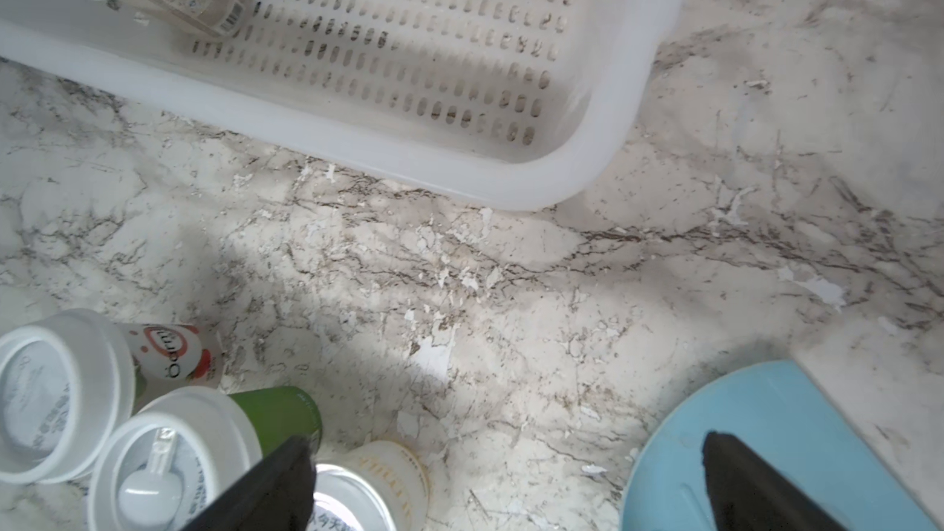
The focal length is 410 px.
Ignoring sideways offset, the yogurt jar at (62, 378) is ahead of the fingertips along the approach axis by 74 mm.
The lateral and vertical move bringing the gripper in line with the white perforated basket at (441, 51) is 37 mm left and 69 mm up.
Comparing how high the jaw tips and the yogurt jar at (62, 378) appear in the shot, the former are lower.
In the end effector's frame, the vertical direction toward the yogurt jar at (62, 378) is down.
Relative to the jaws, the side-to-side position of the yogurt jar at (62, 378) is 200 mm left.
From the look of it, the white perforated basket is 246 mm from the camera.
